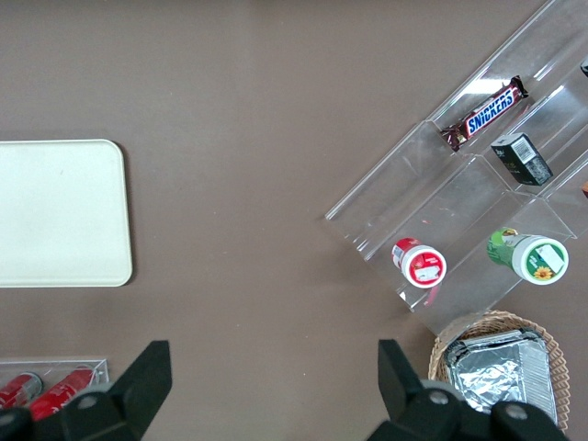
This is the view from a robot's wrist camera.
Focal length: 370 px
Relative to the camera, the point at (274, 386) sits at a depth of 66.9 cm.
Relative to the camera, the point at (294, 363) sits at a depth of 66.0 cm.
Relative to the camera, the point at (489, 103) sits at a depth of 51.6 cm.
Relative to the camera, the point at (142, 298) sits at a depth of 65.1 cm.
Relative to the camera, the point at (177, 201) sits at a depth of 62.4 cm.
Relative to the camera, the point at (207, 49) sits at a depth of 58.5 cm.
